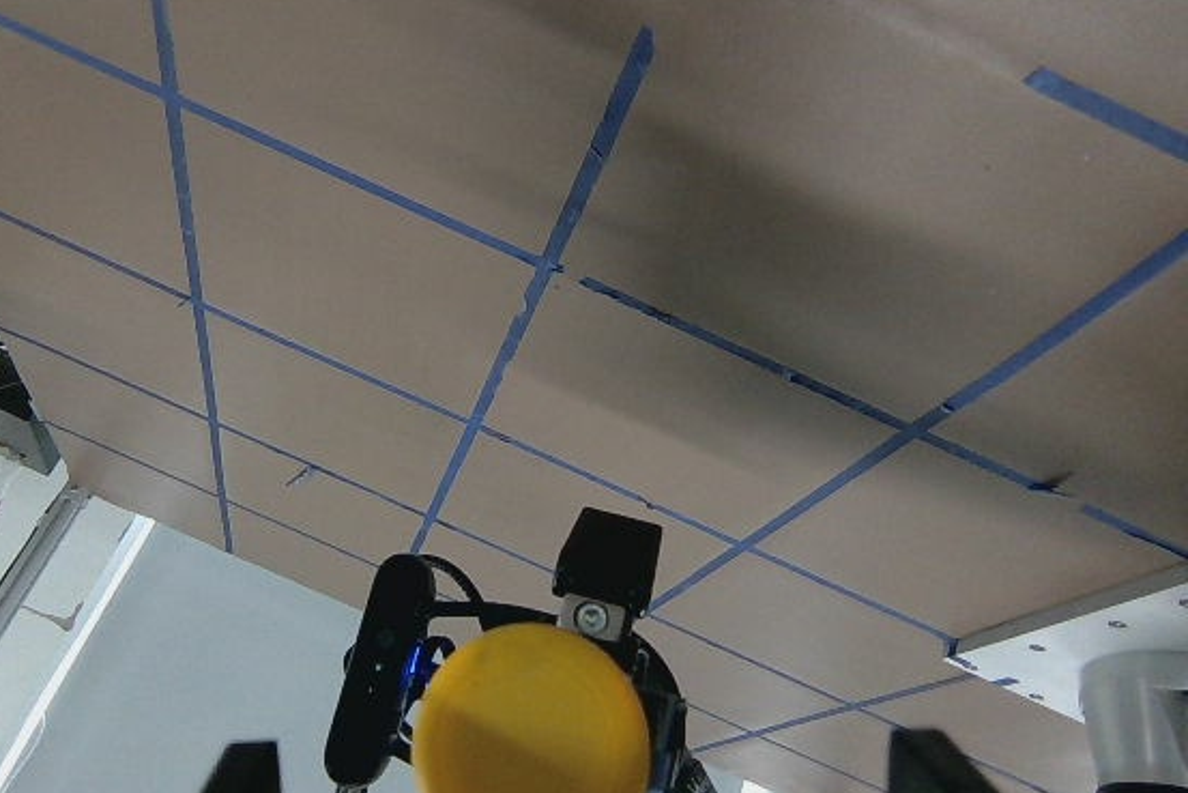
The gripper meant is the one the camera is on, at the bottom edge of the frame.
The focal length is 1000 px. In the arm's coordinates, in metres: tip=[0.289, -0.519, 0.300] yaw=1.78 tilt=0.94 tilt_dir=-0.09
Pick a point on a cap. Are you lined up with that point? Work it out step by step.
Cap: pixel (527, 746)
Spot straight below the gripper: above the picture
Offset right in the picture ≈ -0.009 m
Offset up in the picture ≈ -0.019 m
Picture right, in the arm's axes = (cos(yaw), sin(yaw)) = (cos(1.78), sin(1.78)) = (-0.208, 0.978)
Picture up, in the arm's axes = (-sin(yaw), cos(yaw)) = (-0.978, -0.208)
Move = offset right × picture right + offset up × picture up = -0.009 × (-0.208, 0.978) + (-0.019) × (-0.978, -0.208) = (0.020, -0.005) m
New position = tip + move = (0.289, -0.519) + (0.020, -0.005) = (0.309, -0.524) m
Distance to move = √(0.020² + (-0.005)²) = 0.021 m
Lined up (within 0.02 m)? 0.021 ≥ 0.02, so no
